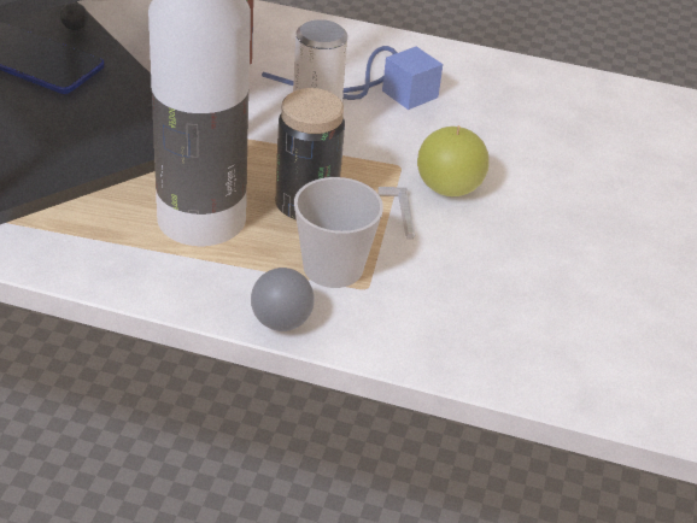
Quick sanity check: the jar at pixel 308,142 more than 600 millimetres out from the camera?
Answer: Yes
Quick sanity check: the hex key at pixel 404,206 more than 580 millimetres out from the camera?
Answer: Yes
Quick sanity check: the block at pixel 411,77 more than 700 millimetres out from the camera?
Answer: Yes
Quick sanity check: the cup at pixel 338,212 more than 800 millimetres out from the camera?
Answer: Yes
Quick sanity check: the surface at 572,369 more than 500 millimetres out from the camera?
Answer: Yes
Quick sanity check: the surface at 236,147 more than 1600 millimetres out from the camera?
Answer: No
